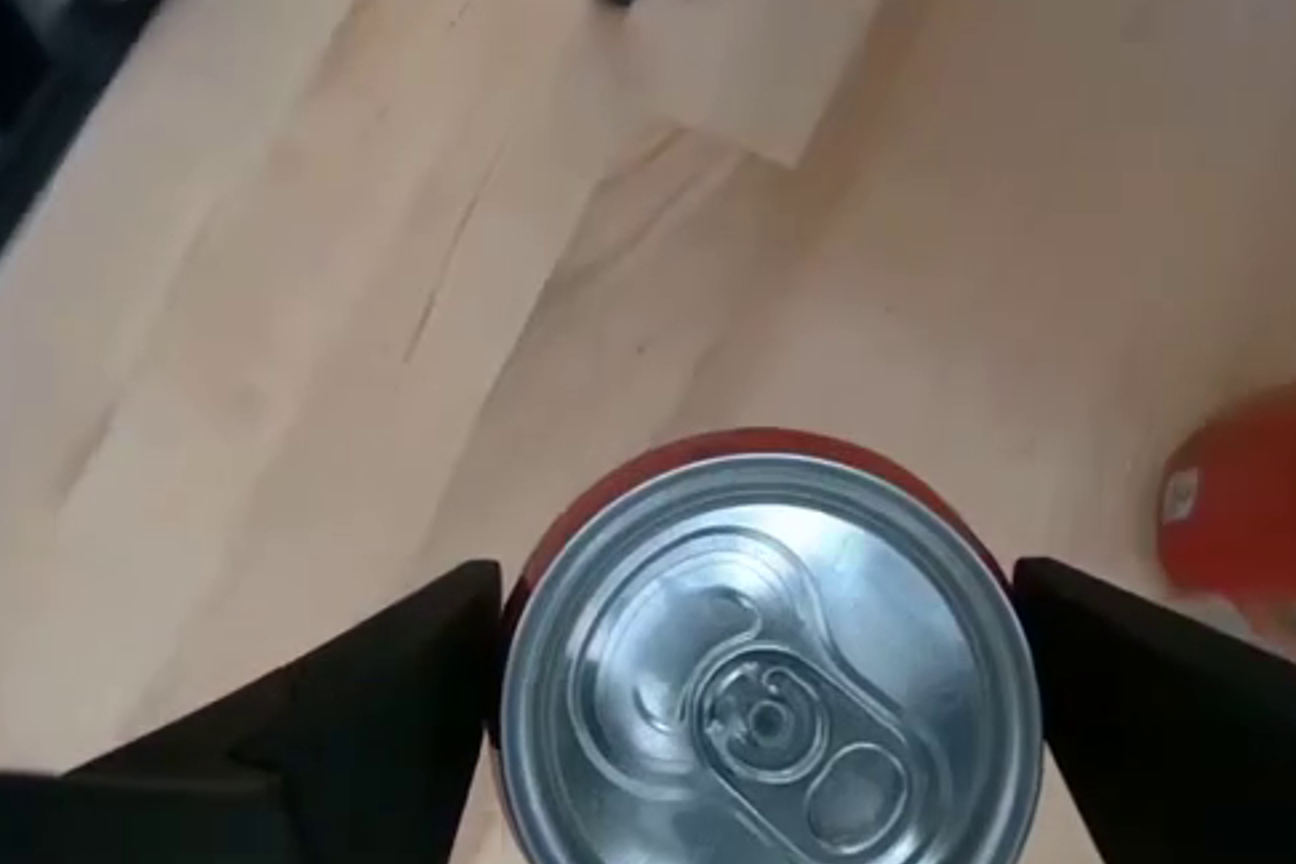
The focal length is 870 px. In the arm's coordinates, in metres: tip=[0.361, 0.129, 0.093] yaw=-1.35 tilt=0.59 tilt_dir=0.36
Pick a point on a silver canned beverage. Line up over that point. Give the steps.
Silver canned beverage: pixel (766, 729)
Going straight down, the gripper lands at: (767, 586)
Offset right in the picture ≈ 0.000 m
Offset up in the picture ≈ -0.015 m
Picture right, in the arm's axes = (cos(yaw), sin(yaw)) = (cos(-1.35), sin(-1.35)) = (0.219, -0.976)
Picture up, in the arm's axes = (-sin(yaw), cos(yaw)) = (0.976, 0.219)
Move = offset right × picture right + offset up × picture up = 0.000 × (0.219, -0.976) + (-0.015) × (0.976, 0.219) = (-0.015, -0.003) m
Goal = tip + move = (0.361, 0.129) + (-0.015, -0.003) = (0.346, 0.126) m
Length of the move = √((-0.015)² + (-0.003)²) = 0.015 m
Lined up to begin with (within 0.02 m)? 0.015 < 0.02, so yes
